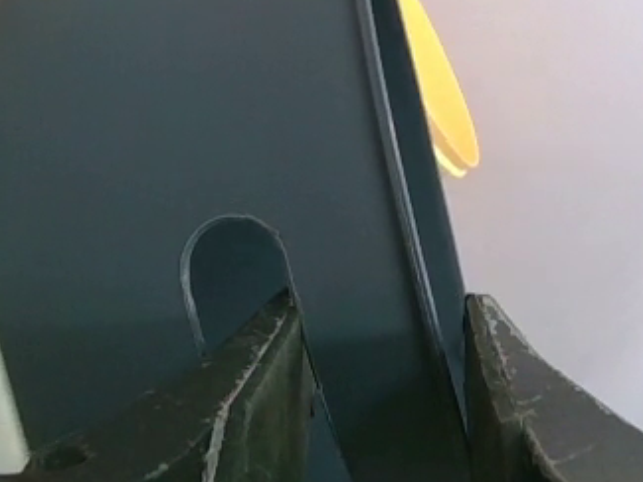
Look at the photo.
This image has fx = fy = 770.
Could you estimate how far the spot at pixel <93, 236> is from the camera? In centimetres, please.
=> 13.2cm
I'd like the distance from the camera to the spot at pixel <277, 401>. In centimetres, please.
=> 10.5cm
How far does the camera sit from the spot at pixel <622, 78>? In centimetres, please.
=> 76.6cm
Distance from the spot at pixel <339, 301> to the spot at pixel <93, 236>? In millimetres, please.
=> 42mm
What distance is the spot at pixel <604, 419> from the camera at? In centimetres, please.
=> 8.4cm
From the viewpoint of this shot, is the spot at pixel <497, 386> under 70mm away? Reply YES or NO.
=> NO
